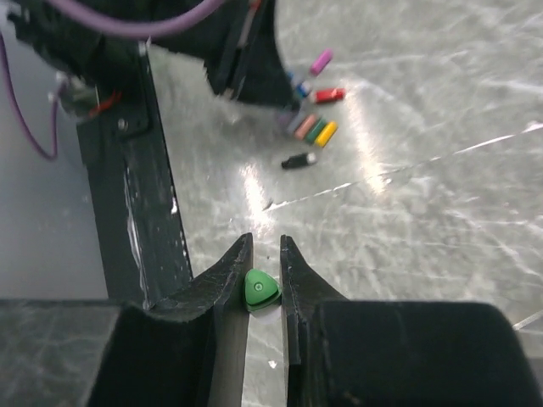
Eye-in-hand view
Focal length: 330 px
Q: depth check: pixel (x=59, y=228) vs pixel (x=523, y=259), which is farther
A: Pixel (x=59, y=228).
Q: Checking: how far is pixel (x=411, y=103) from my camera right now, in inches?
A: Approximately 15.0 in.
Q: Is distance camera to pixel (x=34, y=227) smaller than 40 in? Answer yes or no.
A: Yes.
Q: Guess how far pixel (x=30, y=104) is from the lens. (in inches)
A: Approximately 19.8 in.
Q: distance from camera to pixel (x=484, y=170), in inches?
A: Approximately 14.0 in.
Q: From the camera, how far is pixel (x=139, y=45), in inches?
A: Approximately 18.5 in.
